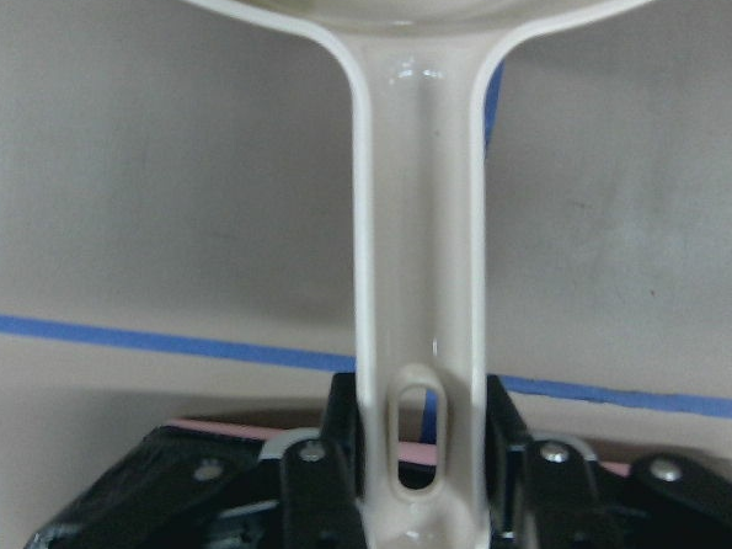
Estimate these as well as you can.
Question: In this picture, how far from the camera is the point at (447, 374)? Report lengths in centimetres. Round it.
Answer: 14

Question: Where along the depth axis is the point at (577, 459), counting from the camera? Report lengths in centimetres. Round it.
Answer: 10

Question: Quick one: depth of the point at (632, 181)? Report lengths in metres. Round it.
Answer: 0.27

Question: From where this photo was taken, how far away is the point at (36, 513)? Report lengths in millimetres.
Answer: 296

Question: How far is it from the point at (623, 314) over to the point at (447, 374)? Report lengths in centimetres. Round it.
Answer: 17

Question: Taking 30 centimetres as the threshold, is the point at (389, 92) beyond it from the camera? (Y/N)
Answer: N

